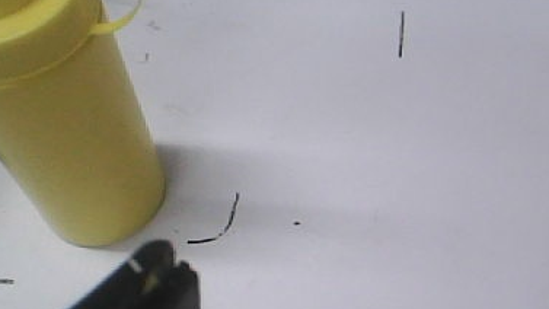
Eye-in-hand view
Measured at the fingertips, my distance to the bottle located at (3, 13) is 17.4 cm.
